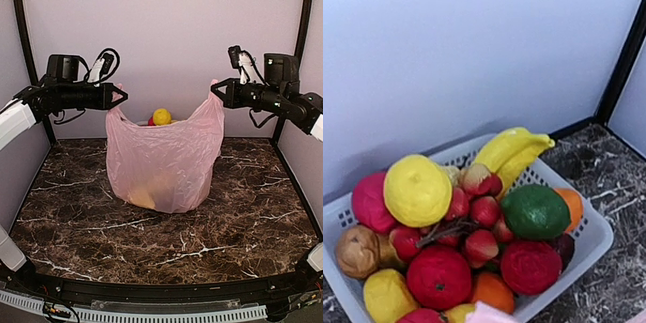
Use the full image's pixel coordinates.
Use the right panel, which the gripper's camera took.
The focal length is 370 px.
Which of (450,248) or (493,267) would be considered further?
(493,267)

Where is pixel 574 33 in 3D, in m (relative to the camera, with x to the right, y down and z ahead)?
(0.161, -0.238, 0.635)

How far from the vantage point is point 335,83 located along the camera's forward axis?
1.357 feet

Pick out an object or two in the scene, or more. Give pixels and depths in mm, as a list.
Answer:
- white basket [590,239]: 499 mm

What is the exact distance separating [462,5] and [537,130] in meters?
0.38

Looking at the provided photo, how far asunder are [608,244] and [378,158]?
351 mm

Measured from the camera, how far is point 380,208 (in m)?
0.42

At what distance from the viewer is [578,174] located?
2.337 ft

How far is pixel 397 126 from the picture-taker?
523 mm

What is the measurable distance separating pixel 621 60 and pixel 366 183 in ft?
2.11

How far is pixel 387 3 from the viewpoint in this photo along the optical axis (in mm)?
390

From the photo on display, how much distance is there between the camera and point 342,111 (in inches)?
17.57

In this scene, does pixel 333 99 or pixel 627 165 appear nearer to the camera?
pixel 333 99

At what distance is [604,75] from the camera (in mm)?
813

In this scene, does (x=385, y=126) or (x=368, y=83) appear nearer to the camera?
(x=368, y=83)

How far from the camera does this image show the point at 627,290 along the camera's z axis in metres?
0.53

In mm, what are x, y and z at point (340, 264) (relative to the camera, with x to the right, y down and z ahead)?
(-170, 116, 394)

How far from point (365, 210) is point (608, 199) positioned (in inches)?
17.93
